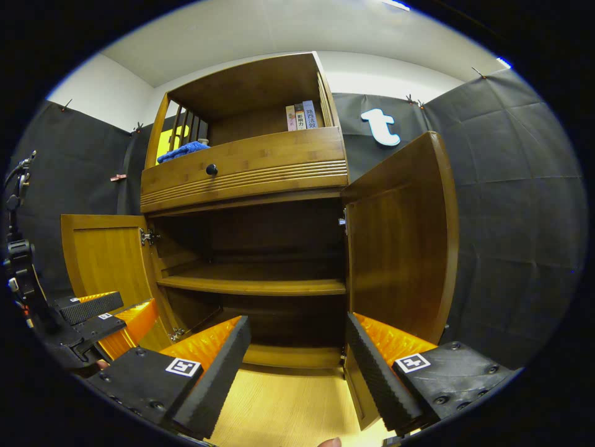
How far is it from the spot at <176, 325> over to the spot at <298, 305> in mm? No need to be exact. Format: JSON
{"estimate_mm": 529}
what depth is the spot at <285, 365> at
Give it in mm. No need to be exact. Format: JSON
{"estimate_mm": 447}
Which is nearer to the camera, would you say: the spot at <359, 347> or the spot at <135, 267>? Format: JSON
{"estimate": "spot at <359, 347>"}
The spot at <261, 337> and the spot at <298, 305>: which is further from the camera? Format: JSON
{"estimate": "spot at <298, 305>"}
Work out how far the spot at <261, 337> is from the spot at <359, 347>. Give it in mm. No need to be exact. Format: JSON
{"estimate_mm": 671}
